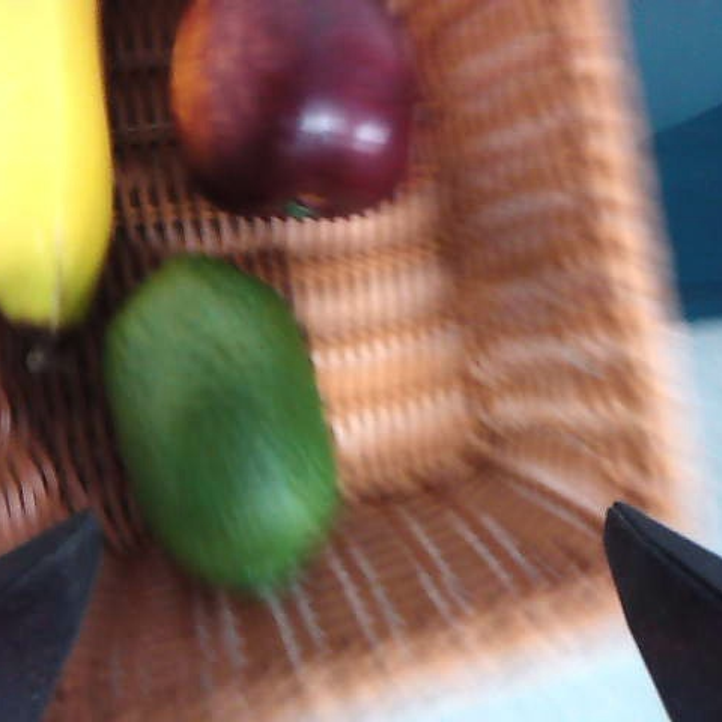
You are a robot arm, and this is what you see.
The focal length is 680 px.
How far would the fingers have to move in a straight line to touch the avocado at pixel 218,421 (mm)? Approx. 49 mm.
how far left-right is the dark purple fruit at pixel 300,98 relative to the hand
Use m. 0.013 m to the left.
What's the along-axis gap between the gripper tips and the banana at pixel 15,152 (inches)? Approx. 2.2 in.
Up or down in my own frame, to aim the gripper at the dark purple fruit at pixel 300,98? Up.
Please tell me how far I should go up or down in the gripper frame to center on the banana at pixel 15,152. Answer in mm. 61 mm up.
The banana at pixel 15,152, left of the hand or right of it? Left.
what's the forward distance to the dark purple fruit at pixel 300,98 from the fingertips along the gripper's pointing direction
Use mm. Approx. 57 mm.
